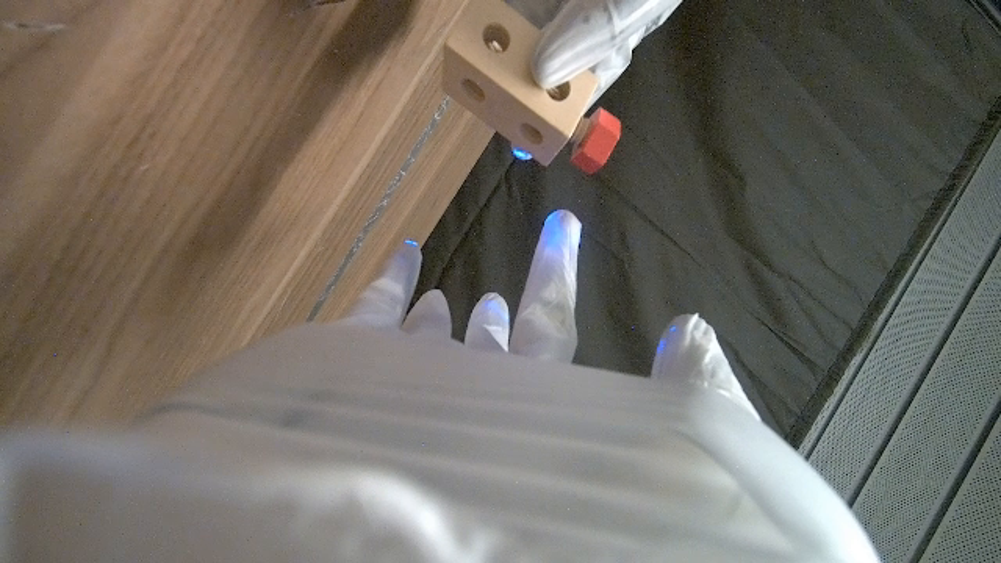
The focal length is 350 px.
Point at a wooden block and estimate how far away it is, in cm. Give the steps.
Pixel: (548, 114)
Edges: (452, 29), (576, 126)
Span in pixels = √((576 - 452)² + (126 - 29)²) = 157 px
Physical span ≈ 6.6 cm
Depth = focal length · physical span / span in pixels = 350 · 6.6 / 157 = 14.7 cm
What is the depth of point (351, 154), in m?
0.267
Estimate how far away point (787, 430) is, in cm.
69.1
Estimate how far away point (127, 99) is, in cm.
12.5
